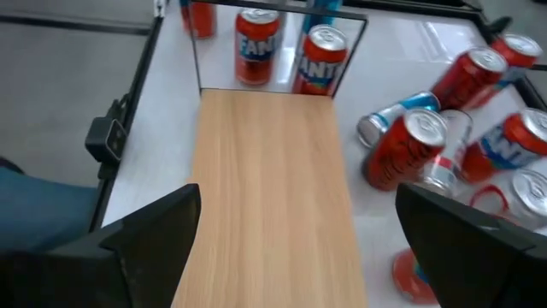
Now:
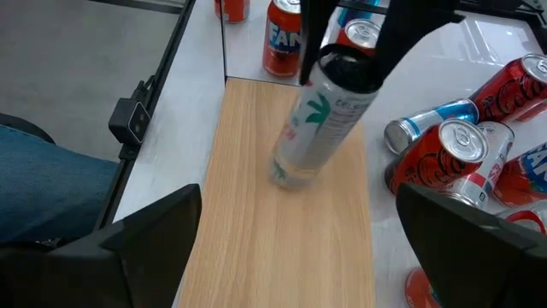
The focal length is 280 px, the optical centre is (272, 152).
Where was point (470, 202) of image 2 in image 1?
[441, 184]
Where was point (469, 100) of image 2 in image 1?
[430, 92]
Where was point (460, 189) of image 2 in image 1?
[430, 173]
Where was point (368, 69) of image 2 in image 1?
moved
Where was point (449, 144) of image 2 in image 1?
[415, 131]
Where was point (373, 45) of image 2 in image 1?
[336, 47]
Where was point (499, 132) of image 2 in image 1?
[459, 118]
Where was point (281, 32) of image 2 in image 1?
[250, 42]
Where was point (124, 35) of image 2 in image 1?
[90, 59]
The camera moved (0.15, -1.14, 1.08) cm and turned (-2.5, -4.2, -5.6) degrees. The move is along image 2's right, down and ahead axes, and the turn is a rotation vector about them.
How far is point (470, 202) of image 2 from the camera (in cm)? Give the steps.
In image 1: (441, 184)
Lens distortion: small
With the camera's turn undone = (441, 184) rotated by (2.5, 4.2, 5.6) degrees = (466, 191)
Parallax in y = 191 - 202 = -11 px
Pixels from centre = 191 - 152 = 39 px
Depth = (focal length · move down - pixels from centre · move ahead) / parallax = (280 · (-1.14) - 39 · 1.08) / (-11) = (-319.2 - 42.12) / (-11) = -361.32 / (-11) = 32.8 cm
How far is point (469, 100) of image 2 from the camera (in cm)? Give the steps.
In image 1: (430, 92)
Lens distortion: small
With the camera's turn undone = (430, 92) rotated by (2.5, 4.2, 5.6) degrees = (466, 94)
Parallax in y = 94 - 100 = -6 px, too small to triangulate
Depth ≈ 42.1 cm
